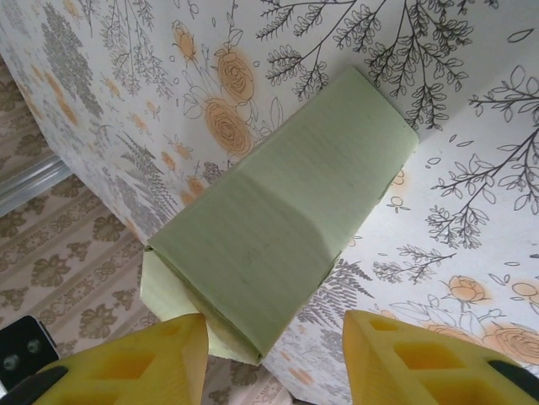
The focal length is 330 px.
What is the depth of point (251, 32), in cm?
15.0
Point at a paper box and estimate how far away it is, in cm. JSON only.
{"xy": [244, 256], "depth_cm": 8.7}
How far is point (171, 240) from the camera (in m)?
0.08
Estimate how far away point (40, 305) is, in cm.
62.8
